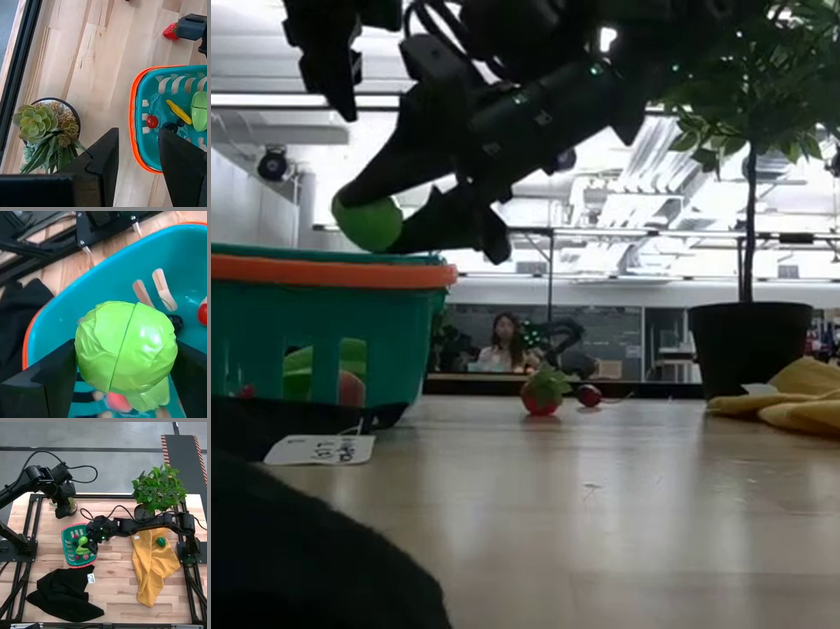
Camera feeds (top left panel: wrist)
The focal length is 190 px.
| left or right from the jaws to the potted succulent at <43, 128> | left |
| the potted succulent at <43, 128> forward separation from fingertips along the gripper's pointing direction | 16.8 centimeters |
